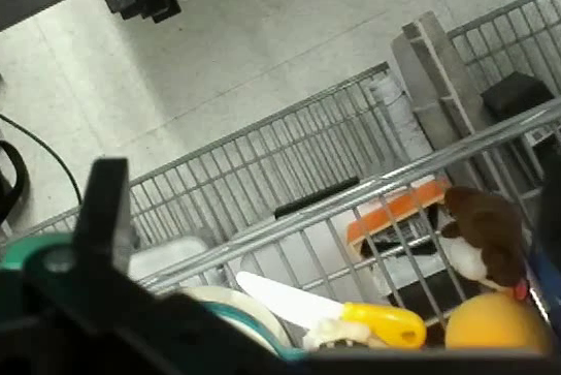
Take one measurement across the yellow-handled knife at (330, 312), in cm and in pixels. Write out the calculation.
Actual size ≈ 12.3 cm
Edge pixels: (246, 293), (425, 335)
Size in the image = √((425 - 246)² + (335 - 293)²) = 184 px
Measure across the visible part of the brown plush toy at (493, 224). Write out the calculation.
Actual size ≈ 3.5 cm
Edge pixels: (473, 247), (512, 205)
Size in the image = √((512 - 473)² + (247 - 205)²) = 57 px
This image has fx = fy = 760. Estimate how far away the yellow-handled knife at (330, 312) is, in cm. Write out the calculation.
Distance from the camera = focal length · actual size / size in the image = 760 · 12.3 / 184 = 50.8 cm
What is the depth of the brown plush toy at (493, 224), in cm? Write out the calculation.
Distance from the camera = focal length · actual size / size in the image = 760 · 3.5 / 57 = 46.7 cm
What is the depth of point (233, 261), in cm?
54.2
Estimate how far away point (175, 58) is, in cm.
125.4
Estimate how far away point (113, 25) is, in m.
1.27
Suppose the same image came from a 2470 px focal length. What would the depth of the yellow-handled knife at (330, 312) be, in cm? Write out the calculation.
Distance from the camera = focal length · actual size / size in the image = 2470 · 12.3 / 184 = 165.1 cm
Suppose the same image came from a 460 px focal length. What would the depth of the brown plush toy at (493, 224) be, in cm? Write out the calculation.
Distance from the camera = focal length · actual size / size in the image = 460 · 3.5 / 57 = 28.2 cm
